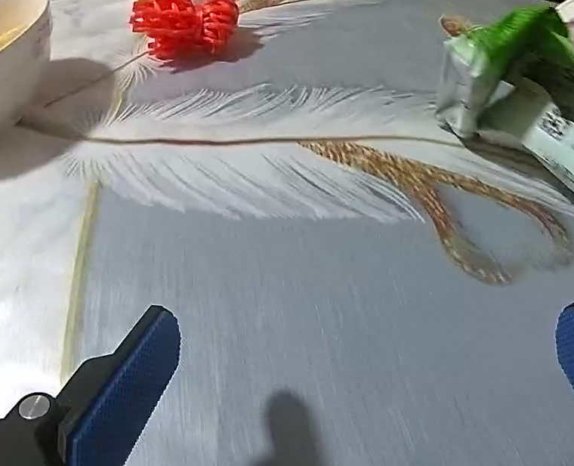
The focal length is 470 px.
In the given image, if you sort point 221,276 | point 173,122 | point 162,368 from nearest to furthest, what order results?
point 162,368 → point 221,276 → point 173,122

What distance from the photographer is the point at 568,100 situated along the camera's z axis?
176mm

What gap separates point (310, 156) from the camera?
22.1 centimetres

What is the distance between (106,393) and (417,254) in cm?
13.5

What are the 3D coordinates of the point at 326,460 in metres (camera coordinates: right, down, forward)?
(0.010, 0.072, 0.134)

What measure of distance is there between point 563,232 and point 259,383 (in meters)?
0.146

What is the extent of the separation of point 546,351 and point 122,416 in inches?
5.64

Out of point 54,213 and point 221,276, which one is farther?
point 54,213

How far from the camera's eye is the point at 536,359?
0.487 ft

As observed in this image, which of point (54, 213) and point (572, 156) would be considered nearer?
point (572, 156)

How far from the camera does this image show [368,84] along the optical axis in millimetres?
258

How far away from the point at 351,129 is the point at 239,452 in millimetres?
163

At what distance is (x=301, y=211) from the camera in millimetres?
200

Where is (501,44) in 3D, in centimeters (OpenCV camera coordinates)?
(8.3, -7.4, 15.8)

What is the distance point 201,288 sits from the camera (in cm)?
17.7

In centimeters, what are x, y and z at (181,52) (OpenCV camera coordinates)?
(-7.1, -11.3, 28.0)

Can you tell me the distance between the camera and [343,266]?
18.1 cm

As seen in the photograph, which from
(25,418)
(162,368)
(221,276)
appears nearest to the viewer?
(25,418)

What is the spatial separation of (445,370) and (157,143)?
0.566 feet

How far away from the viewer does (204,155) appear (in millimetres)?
224

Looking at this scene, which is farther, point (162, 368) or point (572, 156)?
point (572, 156)

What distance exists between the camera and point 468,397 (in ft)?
0.469

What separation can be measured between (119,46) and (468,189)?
25.5 centimetres
